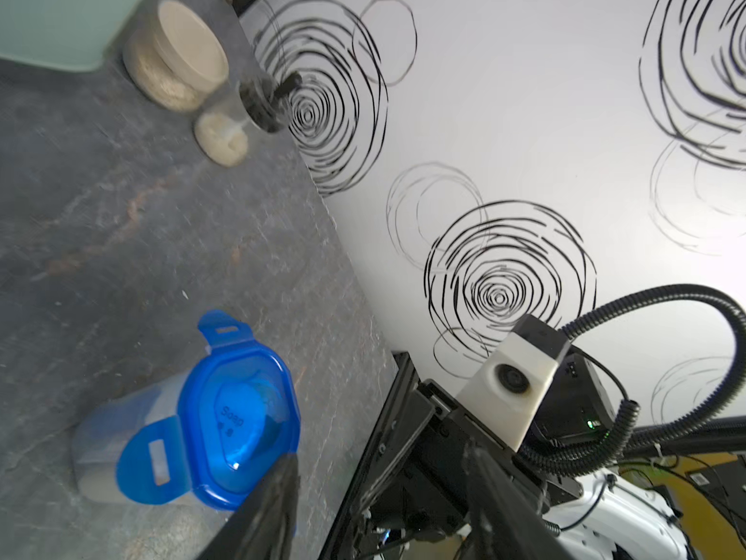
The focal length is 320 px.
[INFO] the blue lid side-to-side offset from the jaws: Left 0.081 m.
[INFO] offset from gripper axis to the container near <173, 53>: Left 0.208 m / up 0.128 m.
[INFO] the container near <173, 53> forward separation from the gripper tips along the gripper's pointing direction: 0.320 m.
